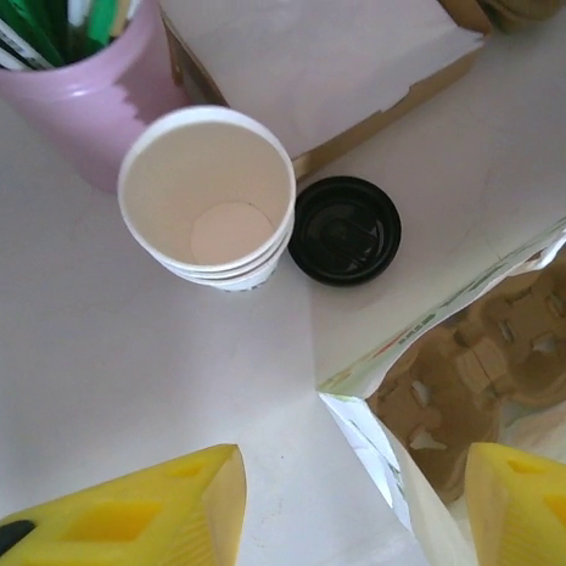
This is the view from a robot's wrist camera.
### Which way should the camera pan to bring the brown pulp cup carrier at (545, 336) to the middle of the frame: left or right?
right

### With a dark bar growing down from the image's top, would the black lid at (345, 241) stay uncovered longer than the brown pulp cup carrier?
no

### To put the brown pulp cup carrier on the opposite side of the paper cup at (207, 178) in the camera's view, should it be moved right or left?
left

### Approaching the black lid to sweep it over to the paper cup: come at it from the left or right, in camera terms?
right

